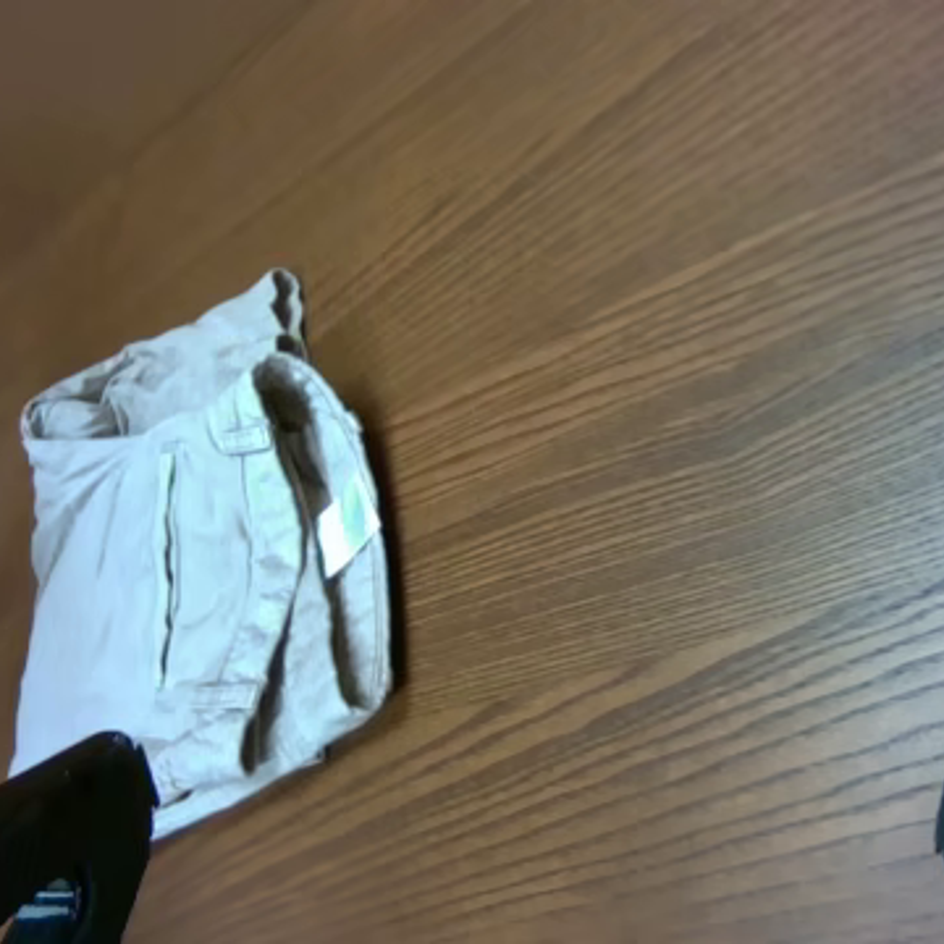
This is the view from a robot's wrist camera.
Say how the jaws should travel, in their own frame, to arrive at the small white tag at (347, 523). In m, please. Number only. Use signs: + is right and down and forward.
[-0.106, 0.140, 0.321]
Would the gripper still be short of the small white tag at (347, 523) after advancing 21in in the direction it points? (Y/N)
N.
